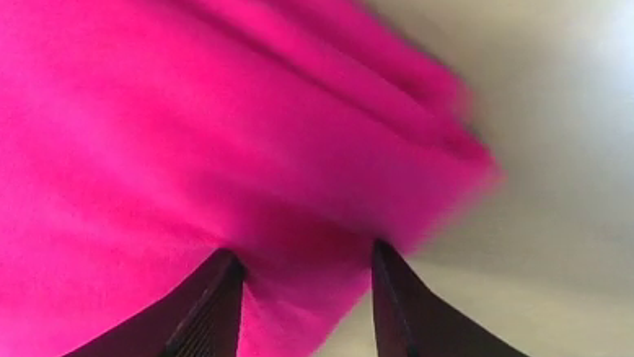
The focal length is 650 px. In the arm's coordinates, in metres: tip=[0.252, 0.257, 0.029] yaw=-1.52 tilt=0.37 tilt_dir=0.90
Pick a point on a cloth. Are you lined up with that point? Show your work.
Cloth: pixel (51, 105)
Going straight down, the gripper lands at: (306, 257)
Offset right in the image ~ -0.052 m
Offset up in the image ~ 0.037 m
Image right, in the arm's axes = (cos(yaw), sin(yaw)) = (cos(-1.52), sin(-1.52)) = (0.051, -0.999)
Image up, in the arm's axes = (-sin(yaw), cos(yaw)) = (0.999, 0.051)
Move = offset right * image right + offset up * image up = -0.052 * (0.051, -0.999) + 0.037 * (0.999, 0.051) = (0.034, 0.054) m
New position = tip + move = (0.252, 0.257) + (0.034, 0.054) = (0.286, 0.311) m
Distance to move = sqrt(0.034**2 + 0.054**2) = 0.064 m
Lined up (within 0.02 m)? 0.064 >= 0.02, so no
